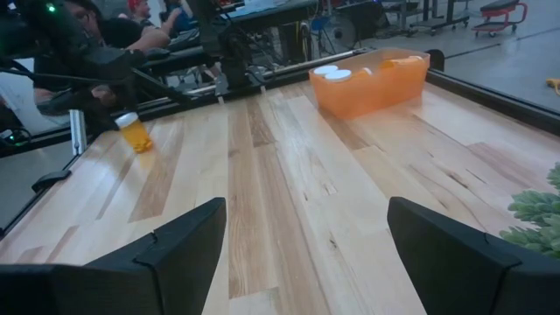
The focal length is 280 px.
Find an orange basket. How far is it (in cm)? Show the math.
Location: (380, 86)
Endpoints: (317, 98), (429, 62)
Span in the image = √((429 - 317)² + (98 - 62)²) = 118 px
Real span ≈ 20.4 cm
Depth = focal length × real span / span in the image = 280 × 20.4 / 118 = 48.4 cm
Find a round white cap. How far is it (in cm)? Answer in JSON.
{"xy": [331, 68], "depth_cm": 52.9}
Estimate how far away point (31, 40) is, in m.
0.387
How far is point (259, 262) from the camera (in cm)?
26.7
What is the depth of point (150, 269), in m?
0.057
